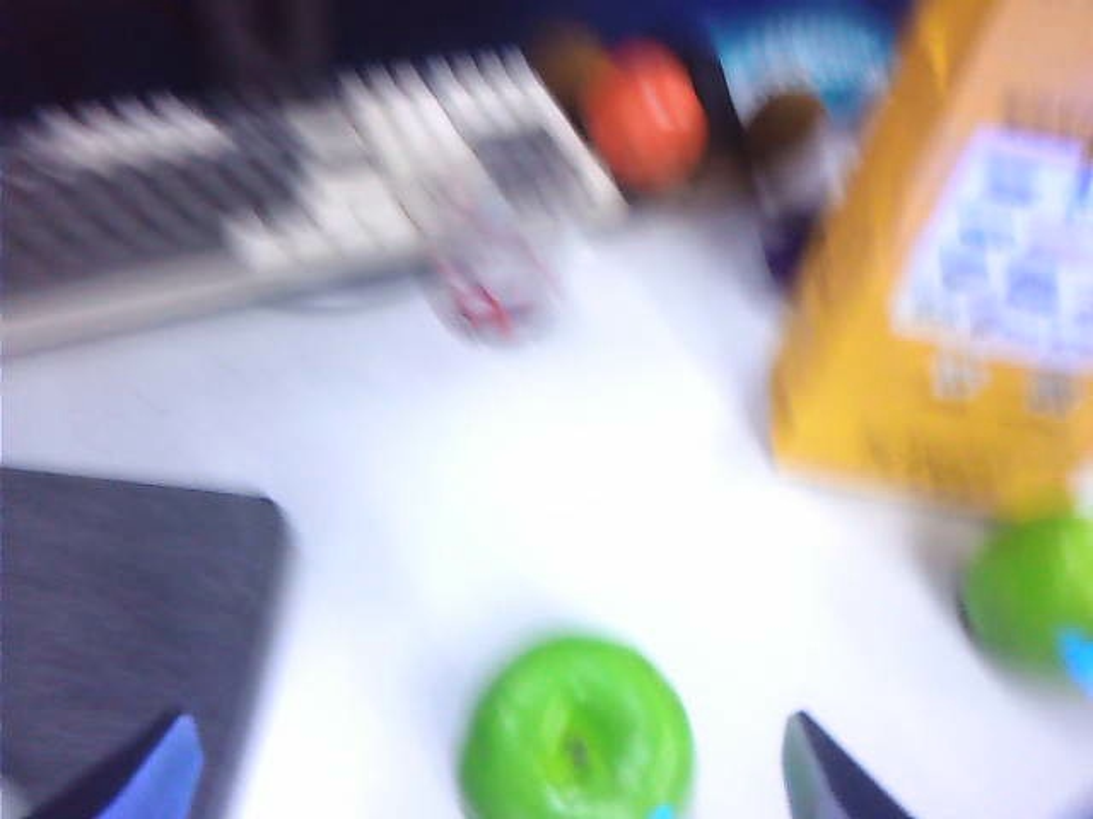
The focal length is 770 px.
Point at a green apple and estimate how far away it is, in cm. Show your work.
Position in the image: (578, 734)
Opposite edges: (470, 727), (689, 727)
Size in the image = 689 − 470 = 219 px
Real size ≈ 6.9 cm
Depth = focal length × real size ÷ size in the image = 770 × 6.9 ÷ 219 = 24.3 cm
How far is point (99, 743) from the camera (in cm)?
25.7
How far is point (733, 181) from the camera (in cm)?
59.2
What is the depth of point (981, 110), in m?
0.258
